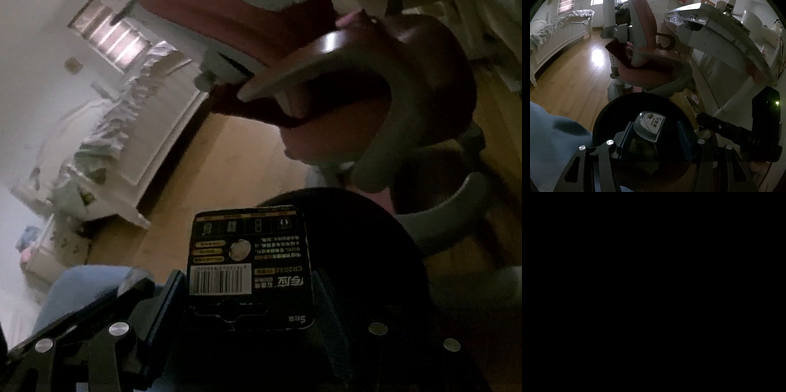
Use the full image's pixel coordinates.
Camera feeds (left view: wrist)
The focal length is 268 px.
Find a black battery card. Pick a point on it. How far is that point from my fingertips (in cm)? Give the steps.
Where the fingertips would meet: pixel (247, 285), depth: about 12.9 cm
Black battery card: pixel (250, 265), depth: about 12.1 cm
Forward = object depth - fingertip depth = 12.1 - 12.9 = -0.8 cm
Right of the fingertips: about 0.1 cm
Down from the fingertips: about -1.2 cm
Straight-line distance = sqrt(forward^2 + right^2 + down^2) = sqrt((-0.8)^2 + 0.1^2 + (-1.2)^2) = 1.4 cm
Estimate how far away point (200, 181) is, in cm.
162.0
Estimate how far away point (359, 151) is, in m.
0.360
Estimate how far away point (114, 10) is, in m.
2.851
